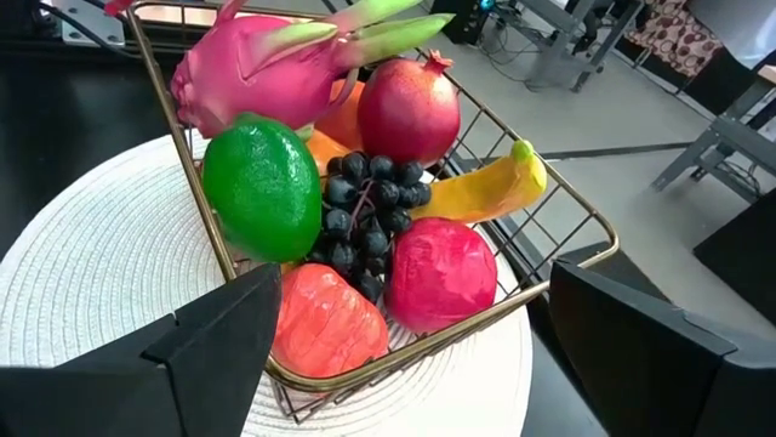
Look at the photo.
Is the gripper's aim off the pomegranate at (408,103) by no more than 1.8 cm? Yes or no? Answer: No.
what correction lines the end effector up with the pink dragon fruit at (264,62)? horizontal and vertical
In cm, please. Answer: Go 8.3 cm left and 5.8 cm up.
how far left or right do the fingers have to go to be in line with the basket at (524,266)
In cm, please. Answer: About 11.4 cm right.
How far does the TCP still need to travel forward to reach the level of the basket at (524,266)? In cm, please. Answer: 22.2 cm ahead.
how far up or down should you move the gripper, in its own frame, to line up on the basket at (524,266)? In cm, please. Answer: The gripper should go 11.3 cm down.
